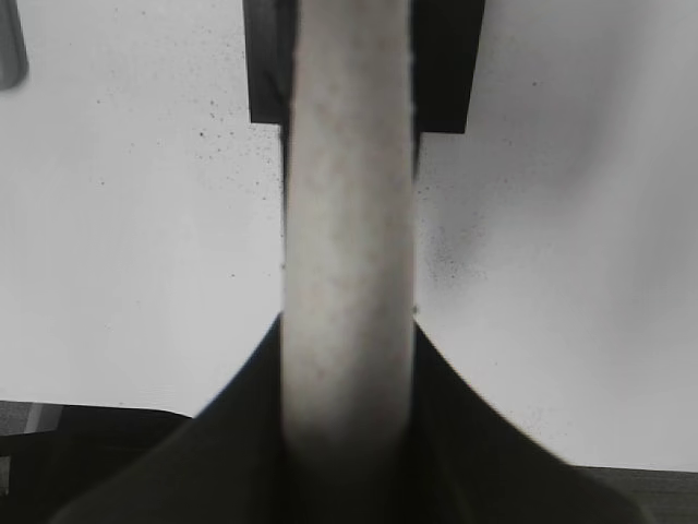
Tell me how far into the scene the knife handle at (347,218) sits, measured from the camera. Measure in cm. 7.3
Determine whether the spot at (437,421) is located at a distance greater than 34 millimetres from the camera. yes
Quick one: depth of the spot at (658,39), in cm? 17.9
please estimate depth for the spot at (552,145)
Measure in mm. 200
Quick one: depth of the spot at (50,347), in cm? 26.2
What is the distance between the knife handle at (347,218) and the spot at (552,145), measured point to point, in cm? 15.1
